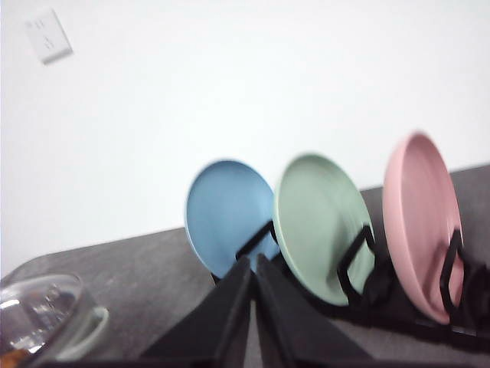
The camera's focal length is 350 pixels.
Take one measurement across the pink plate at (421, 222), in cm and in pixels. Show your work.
Physical span ~ 18.6 cm
Edge pixels: (408, 137), (438, 322)
Apparent span = sqrt((438 - 408)**2 + (322 - 137)**2) = 187 px
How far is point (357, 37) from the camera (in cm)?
65.7
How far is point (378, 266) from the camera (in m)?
0.475
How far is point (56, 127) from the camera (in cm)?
85.3
